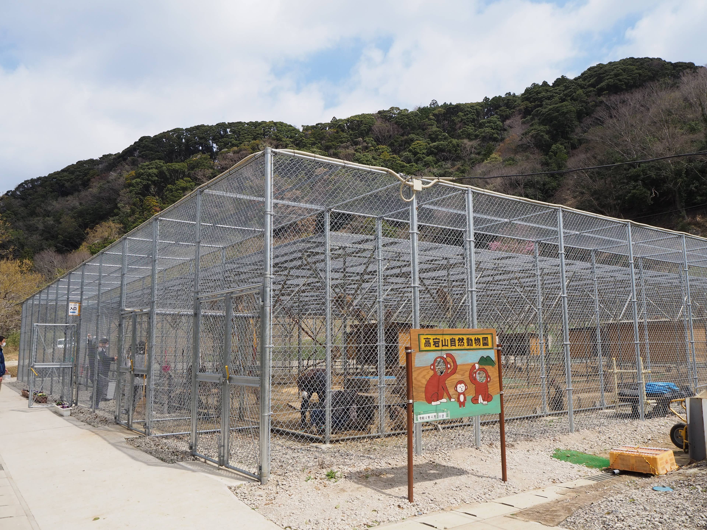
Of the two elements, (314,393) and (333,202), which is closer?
(333,202)

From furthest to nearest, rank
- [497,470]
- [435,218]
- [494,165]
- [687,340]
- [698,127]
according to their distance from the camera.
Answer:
[494,165] → [698,127] → [687,340] → [435,218] → [497,470]

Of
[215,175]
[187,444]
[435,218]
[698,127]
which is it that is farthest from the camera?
[215,175]

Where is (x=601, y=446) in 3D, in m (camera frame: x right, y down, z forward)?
(3.80, 2.79, 8.02)

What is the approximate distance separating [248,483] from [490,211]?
5724mm

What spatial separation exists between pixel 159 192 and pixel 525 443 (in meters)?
45.7

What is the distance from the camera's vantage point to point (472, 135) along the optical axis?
143 ft

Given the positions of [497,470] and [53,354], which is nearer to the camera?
[497,470]

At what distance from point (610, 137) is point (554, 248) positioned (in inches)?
818

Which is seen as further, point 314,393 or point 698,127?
point 698,127

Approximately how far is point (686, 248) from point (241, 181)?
1112 centimetres

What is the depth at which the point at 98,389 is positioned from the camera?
458 inches

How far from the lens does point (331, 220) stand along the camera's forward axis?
937cm

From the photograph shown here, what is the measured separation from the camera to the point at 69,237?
5012 centimetres

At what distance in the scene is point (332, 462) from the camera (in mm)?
6379

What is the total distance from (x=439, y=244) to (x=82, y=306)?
32.7 ft

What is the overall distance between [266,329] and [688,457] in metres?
6.52

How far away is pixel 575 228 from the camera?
10094 mm

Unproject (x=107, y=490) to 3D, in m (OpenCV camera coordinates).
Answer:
(-2.64, 2.43, 5.62)

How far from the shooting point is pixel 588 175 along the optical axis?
102 ft

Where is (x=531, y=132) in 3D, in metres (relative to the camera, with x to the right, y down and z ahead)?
(12.71, -9.50, 37.28)

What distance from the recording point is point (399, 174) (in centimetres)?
700

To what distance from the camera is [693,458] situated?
23.9 feet
